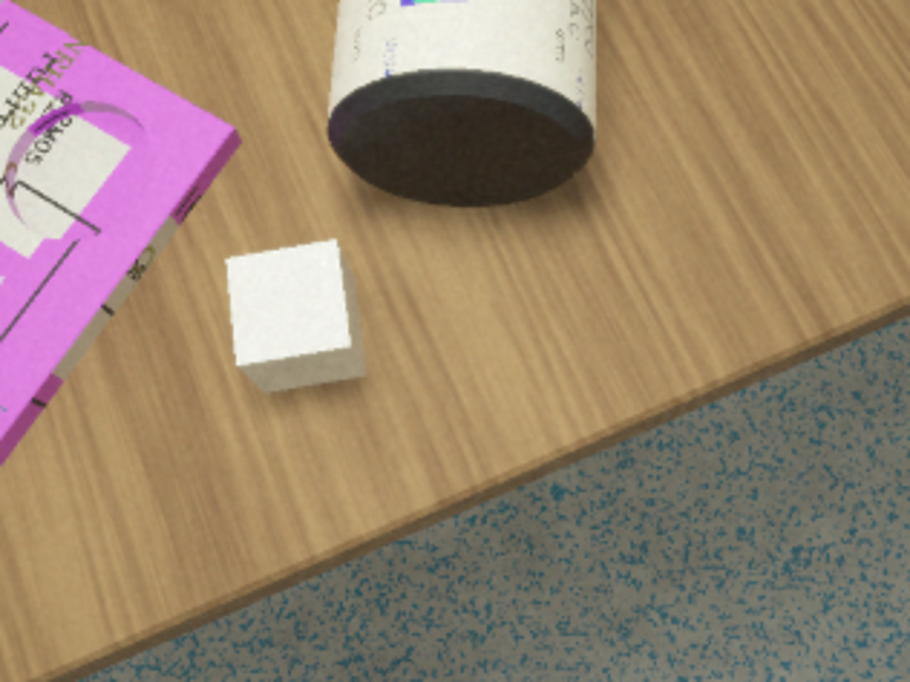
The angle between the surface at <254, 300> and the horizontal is 0°.
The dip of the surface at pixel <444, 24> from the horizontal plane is 4°.
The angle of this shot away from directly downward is 17°.
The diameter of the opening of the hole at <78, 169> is 5 centimetres.
